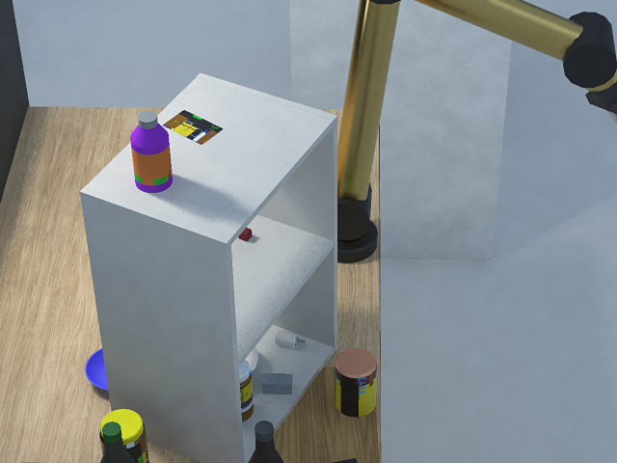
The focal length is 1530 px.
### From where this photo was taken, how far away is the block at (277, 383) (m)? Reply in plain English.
By my estimate, the block at (277, 383) is 2.76m from the camera.

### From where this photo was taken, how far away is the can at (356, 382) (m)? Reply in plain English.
By my estimate, the can at (356, 382) is 2.68m from the camera.

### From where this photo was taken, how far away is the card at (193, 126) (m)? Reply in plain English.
By my estimate, the card at (193, 126) is 2.50m from the camera.

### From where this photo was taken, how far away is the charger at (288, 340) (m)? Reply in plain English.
By my estimate, the charger at (288, 340) is 2.85m from the camera.

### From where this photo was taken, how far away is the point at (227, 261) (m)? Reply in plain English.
By my estimate, the point at (227, 261) is 2.31m from the camera.

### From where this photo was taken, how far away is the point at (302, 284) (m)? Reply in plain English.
By my estimate, the point at (302, 284) is 2.62m from the camera.

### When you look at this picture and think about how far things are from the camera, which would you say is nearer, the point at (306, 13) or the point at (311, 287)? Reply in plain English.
Of the point at (306, 13) and the point at (311, 287), the one in front from the camera's view is the point at (311, 287).

